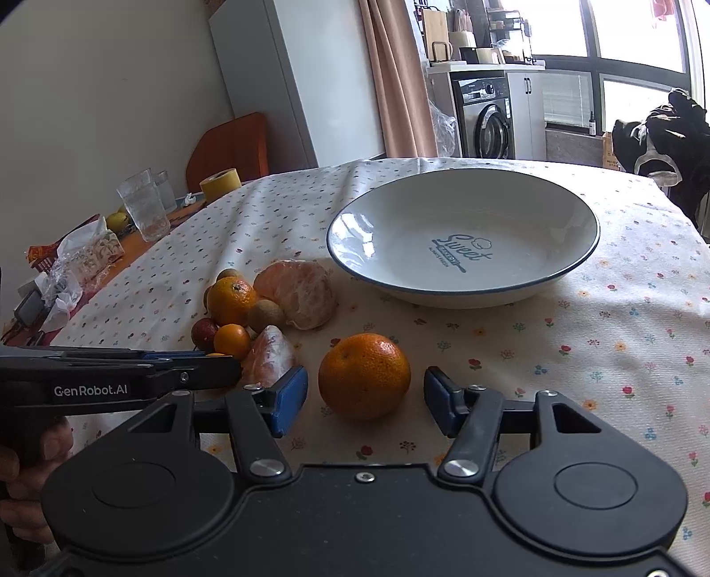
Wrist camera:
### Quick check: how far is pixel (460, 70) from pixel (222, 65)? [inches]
44.5 inches

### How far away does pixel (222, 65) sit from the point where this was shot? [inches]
43.3 inches

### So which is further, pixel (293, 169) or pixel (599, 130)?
pixel (599, 130)

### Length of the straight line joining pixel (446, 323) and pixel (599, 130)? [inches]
108.2 inches

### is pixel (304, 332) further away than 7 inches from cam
yes

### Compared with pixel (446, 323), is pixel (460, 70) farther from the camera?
yes

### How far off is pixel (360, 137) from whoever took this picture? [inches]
44.8 inches

